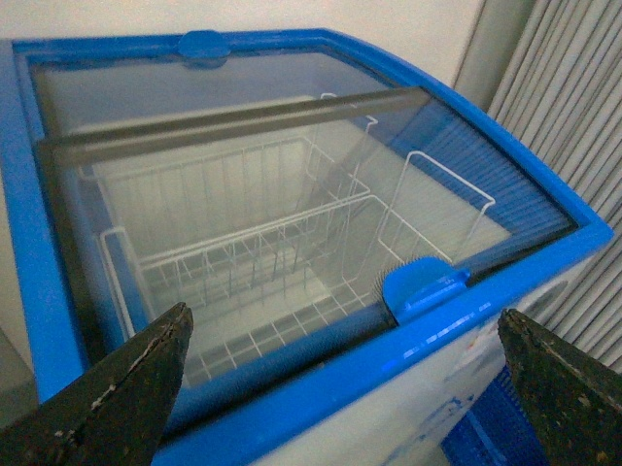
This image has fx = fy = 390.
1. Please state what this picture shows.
The picture shows a chest-style cabinet resembling a display freezer, with clear lids and white wire baskets inside, viewed from above between two dark gripper fingers.
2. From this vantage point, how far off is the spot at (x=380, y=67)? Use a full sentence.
Looking through the camera, the spot at (x=380, y=67) is about 634 mm away.
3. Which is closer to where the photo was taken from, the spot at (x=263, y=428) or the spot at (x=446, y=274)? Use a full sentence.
Between the spot at (x=263, y=428) and the spot at (x=446, y=274), the one that comes first in depth is the spot at (x=263, y=428).
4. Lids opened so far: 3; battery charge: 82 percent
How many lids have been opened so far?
So far, 3 lids have been opened.
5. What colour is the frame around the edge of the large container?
Blue.
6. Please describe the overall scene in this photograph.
The view looks down on a large container with a rounded border and transparent sliding panels on top. White wire racks or baskets are visible inside, and they appear to be empty. Two dark gripper fingers extend into the lower corners of the image, and a ribbed grey surface stands at the right.
